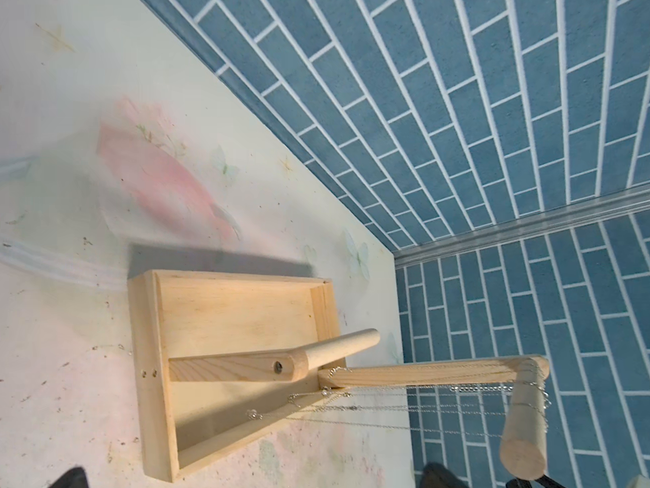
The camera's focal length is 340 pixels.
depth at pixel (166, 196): 31 cm
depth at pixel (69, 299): 21 cm
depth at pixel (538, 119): 59 cm
